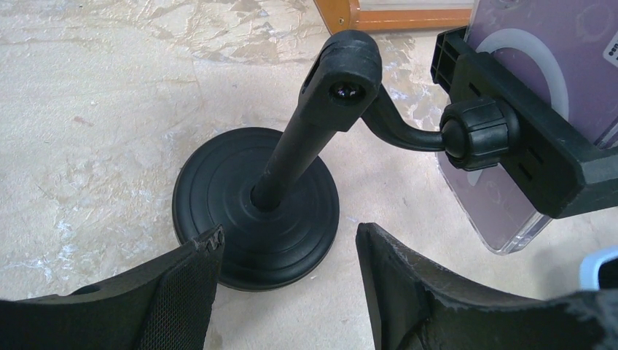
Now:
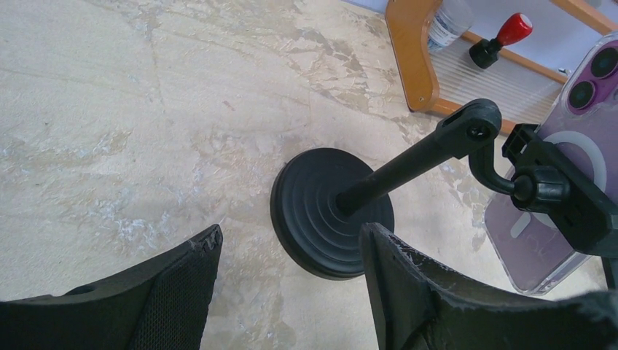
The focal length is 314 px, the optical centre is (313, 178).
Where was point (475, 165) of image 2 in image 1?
[376, 127]
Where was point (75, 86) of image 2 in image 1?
out of view
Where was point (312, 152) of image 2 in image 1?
[210, 143]
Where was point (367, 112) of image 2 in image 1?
[278, 61]
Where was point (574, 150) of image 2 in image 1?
[517, 59]
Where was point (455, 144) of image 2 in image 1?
[327, 116]
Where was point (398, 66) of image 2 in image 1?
out of view
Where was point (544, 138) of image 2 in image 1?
[477, 47]
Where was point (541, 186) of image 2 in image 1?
[475, 135]
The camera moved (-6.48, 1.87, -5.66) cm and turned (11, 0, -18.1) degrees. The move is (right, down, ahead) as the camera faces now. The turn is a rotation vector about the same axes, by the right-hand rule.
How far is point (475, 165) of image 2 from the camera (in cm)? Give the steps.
Same point in image 1: (376, 127)
Lens distortion: small
Corrected for the turn = (376, 127) rotated by (-11, 0, 18.1) degrees = (379, 209)
Shift in x = 379 - 475 = -96 px
Pixels from centre = 379 - 313 = 66 px
Depth = (focal length * move right - pixels from centre * move ahead) / shift = (314 * (-6.48) - 66 * (-5.66)) / (-96) = (-2034.72 - (-373.56)) / (-96) = -1661.16 / (-96) = 17.3 cm
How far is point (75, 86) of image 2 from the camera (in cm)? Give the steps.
Same point in image 1: out of view, so can't triangulate
Depth by eye: about 21.4 cm
